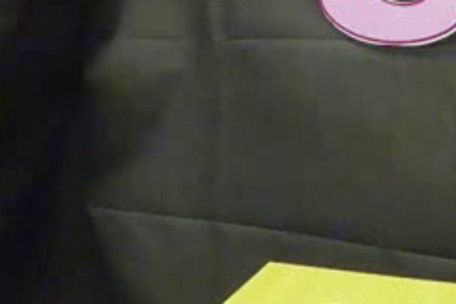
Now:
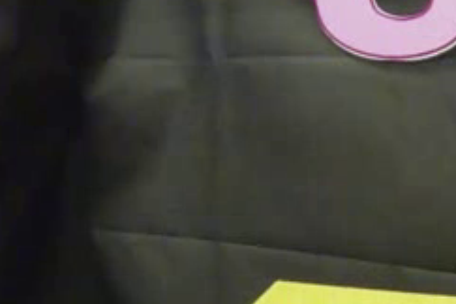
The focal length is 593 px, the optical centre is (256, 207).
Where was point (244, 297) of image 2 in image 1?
[237, 277]
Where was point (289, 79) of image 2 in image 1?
[290, 62]
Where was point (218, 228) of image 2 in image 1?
[215, 208]
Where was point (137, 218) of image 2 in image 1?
[135, 197]
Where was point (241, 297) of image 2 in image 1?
[233, 277]
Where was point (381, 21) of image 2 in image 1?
[382, 6]
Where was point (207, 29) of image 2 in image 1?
[208, 11]
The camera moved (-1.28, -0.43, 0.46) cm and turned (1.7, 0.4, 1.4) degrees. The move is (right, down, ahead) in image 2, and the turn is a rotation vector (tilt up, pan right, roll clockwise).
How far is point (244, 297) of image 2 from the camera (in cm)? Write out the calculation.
Match in image 1: (237, 277)
Lens distortion: too large to triangulate
Depth ≈ 95.3 cm
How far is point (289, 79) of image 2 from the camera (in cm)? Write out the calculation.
Match in image 1: (290, 62)
Lens distortion: too large to triangulate
Depth ≈ 86.4 cm
